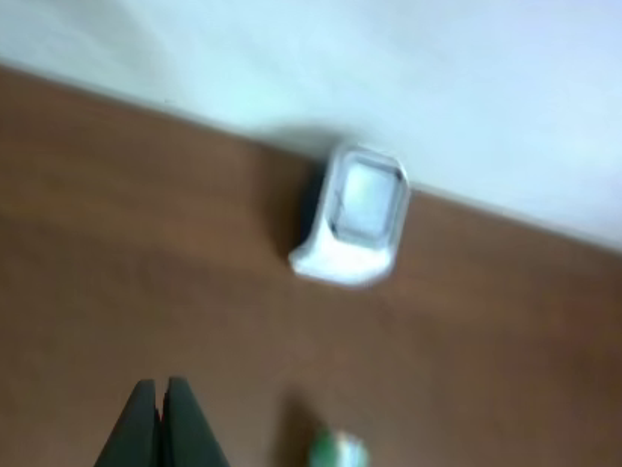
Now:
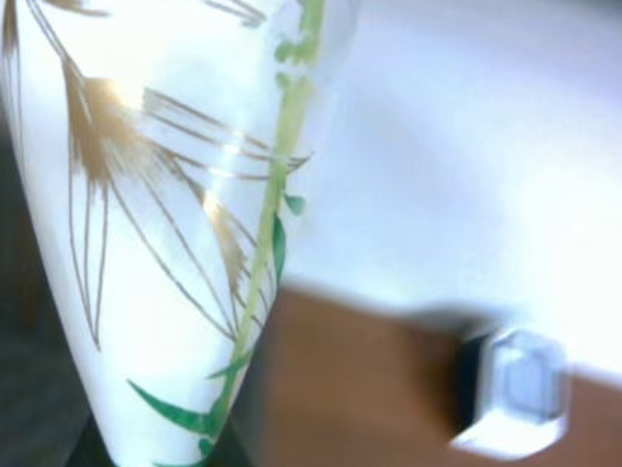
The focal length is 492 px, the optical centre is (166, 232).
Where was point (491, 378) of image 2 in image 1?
[330, 202]
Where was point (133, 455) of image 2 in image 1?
moved
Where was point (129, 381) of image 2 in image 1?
moved
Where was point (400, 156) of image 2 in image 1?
out of view
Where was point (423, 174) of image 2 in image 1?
out of view
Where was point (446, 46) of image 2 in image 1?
out of view
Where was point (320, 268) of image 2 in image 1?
[159, 81]
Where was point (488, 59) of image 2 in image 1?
out of view
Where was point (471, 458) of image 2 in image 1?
[306, 286]
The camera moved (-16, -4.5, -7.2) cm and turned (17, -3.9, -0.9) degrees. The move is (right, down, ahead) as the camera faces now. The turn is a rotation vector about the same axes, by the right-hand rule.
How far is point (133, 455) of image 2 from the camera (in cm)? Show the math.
Same point in image 1: it moved, so can't triangulate
Estimated depth ≈ 6.8 cm
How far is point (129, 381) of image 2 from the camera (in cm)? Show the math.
Same point in image 1: it moved, so can't triangulate
Estimated depth ≈ 6.9 cm
